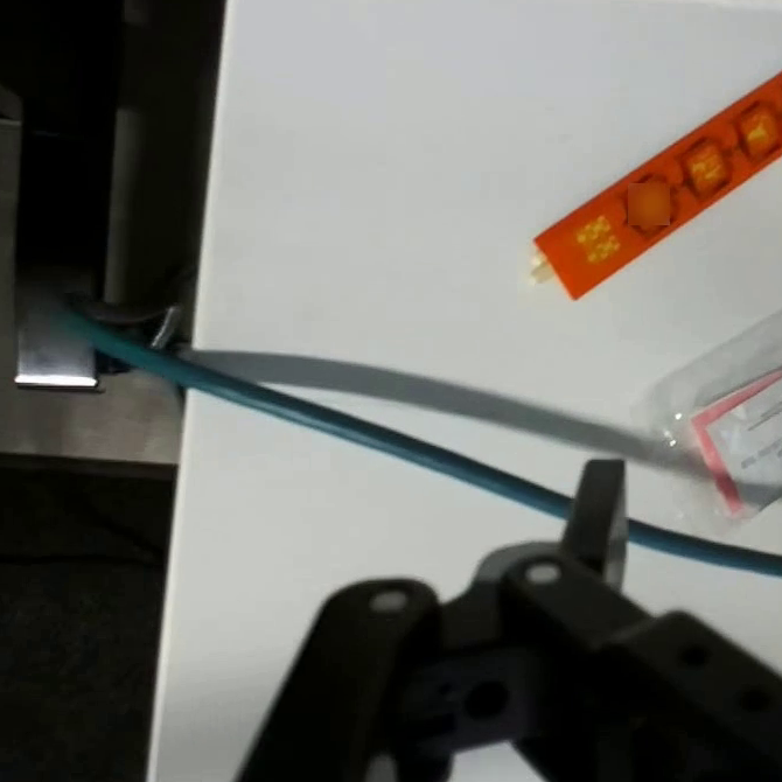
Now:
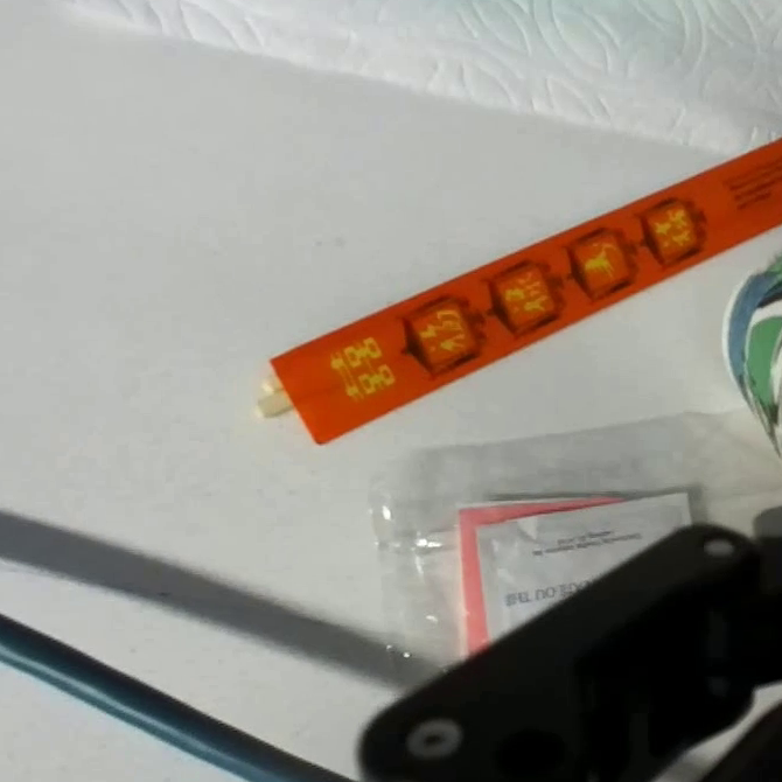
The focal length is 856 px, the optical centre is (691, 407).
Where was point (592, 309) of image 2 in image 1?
[753, 171]
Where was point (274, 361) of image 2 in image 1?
[537, 240]
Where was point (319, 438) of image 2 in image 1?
[573, 295]
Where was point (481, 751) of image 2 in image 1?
on the gripper
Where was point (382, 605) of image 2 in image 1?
[633, 409]
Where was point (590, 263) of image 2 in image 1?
[751, 134]
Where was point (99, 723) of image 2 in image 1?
[473, 499]
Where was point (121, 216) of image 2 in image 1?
[408, 136]
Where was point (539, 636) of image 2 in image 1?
on the gripper
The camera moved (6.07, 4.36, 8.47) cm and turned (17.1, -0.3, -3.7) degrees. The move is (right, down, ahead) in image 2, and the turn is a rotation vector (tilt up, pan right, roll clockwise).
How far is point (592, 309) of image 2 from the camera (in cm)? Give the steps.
Same point in image 1: (753, 171)
Lens distortion: small
Without the rotation = (753, 171) rotated by (-17.1, 0.3, 3.7) degrees = (762, 436)
Disparity in x = 762 - 592 = 170 px
Pixels from centre = 762 - 691 = 71 px
Depth = (focal length * move right - pixels from centre * move ahead) / disparity = (856 * 6.07 - 71 * 8.47) / 170 = (5195.92 - 601.37) / 170 = 4594.55 / 170 = 27.0 cm
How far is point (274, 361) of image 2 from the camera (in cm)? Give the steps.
Same point in image 1: (537, 240)
Lens distortion: small
Without the rotation = (537, 240) rotated by (-17.1, 0.3, 3.7) degrees = (547, 488)
Disparity in x = 547 - 274 = 273 px
Pixels from centre = 547 - 691 = -144 px
Depth = (focal length * move right - pixels from centre * move ahead) / disparity = (856 * 6.07 - (-144) * 8.47) / 273 = (5195.92 - (-1219.68)) / 273 = 6415.6 / 273 = 23.5 cm
